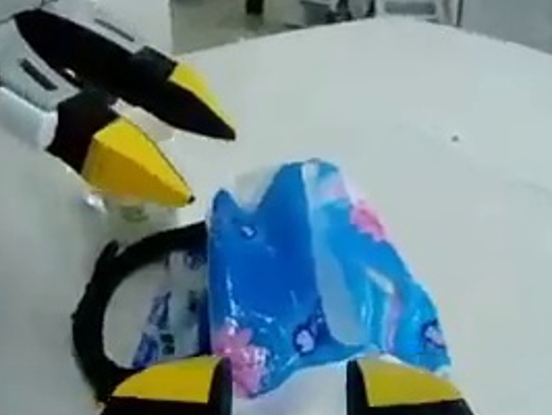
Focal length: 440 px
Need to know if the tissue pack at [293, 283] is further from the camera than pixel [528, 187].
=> No
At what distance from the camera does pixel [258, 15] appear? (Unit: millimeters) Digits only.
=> 4260
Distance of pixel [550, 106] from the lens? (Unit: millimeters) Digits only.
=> 539
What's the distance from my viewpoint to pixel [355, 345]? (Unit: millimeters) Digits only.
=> 157
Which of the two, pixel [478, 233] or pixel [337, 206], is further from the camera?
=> pixel [478, 233]
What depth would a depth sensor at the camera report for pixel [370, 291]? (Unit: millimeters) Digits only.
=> 180
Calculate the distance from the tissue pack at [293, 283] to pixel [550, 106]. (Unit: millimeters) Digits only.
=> 558
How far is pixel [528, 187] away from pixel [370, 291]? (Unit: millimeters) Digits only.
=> 279
